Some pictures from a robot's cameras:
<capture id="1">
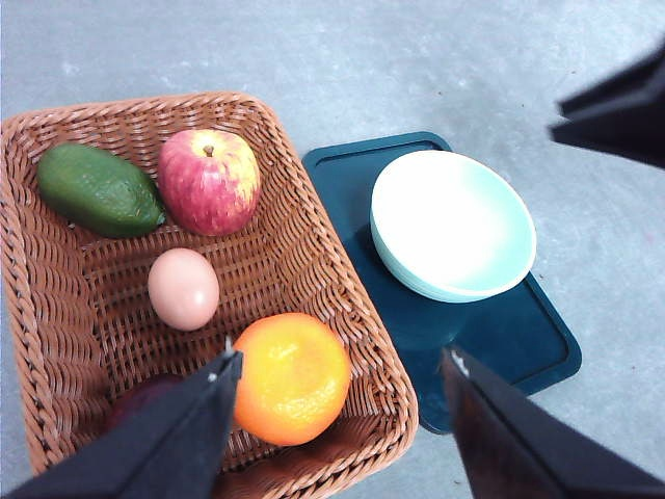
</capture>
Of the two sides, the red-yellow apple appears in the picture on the left.
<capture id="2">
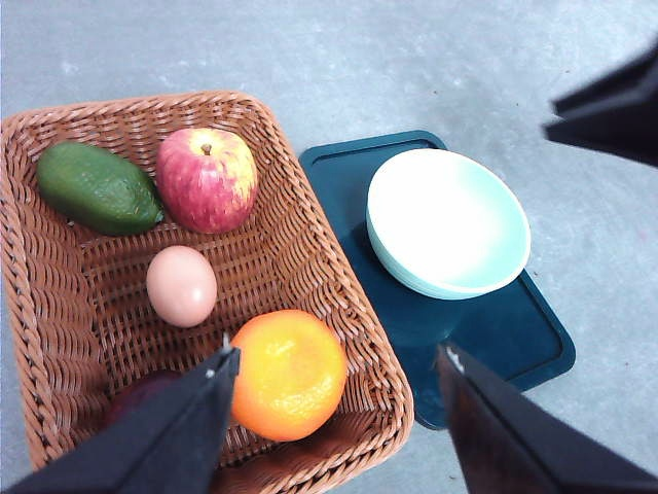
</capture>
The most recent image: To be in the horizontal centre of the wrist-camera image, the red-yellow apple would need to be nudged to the right.
